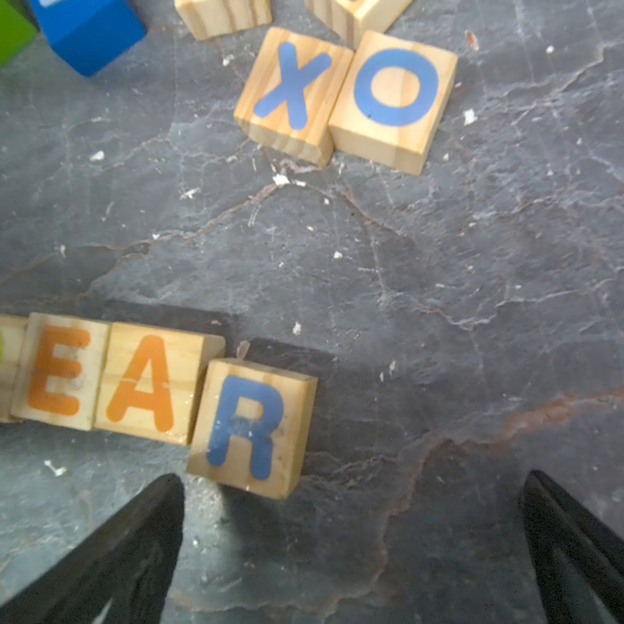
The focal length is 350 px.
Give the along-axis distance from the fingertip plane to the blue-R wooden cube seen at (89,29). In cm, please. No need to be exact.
8 centimetres forward.
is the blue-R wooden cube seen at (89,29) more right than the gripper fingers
no
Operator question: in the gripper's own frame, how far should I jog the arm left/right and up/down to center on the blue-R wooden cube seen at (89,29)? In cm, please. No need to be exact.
9 centimetres left, 11 centimetres up.
